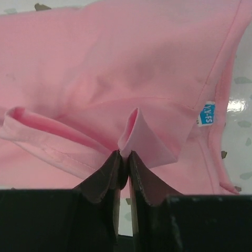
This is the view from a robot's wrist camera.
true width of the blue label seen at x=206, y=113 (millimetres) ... 13
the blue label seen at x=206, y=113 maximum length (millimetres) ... 23
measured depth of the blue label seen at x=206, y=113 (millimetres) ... 196
